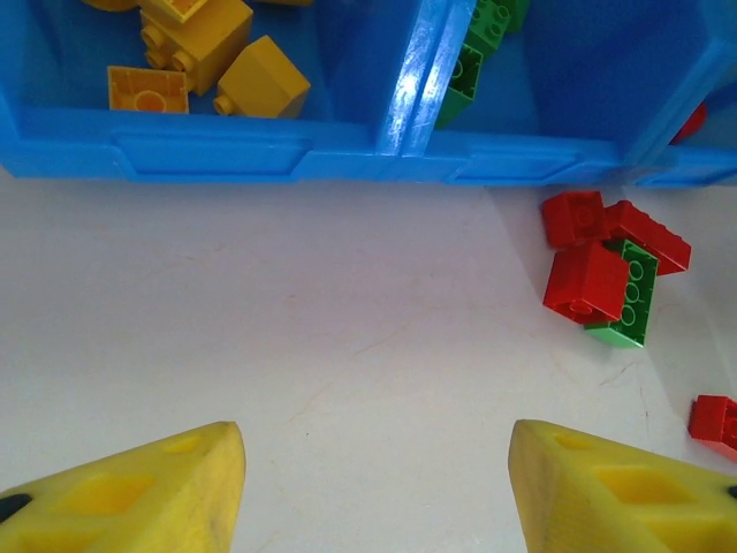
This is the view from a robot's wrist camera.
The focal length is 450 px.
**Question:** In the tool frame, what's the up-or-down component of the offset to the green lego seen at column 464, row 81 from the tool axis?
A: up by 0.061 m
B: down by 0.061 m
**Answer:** A

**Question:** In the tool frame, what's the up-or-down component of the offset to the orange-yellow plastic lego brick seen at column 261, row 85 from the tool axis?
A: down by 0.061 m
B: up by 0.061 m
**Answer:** B

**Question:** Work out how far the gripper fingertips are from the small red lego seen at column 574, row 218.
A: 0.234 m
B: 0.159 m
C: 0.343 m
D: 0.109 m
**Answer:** A

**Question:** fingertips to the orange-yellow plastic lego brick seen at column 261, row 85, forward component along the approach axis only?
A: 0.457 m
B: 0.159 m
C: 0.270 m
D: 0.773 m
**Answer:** B

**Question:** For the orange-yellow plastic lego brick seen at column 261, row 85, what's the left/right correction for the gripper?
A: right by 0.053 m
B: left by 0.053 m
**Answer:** B

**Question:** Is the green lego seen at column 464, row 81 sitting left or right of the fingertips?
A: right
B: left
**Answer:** A

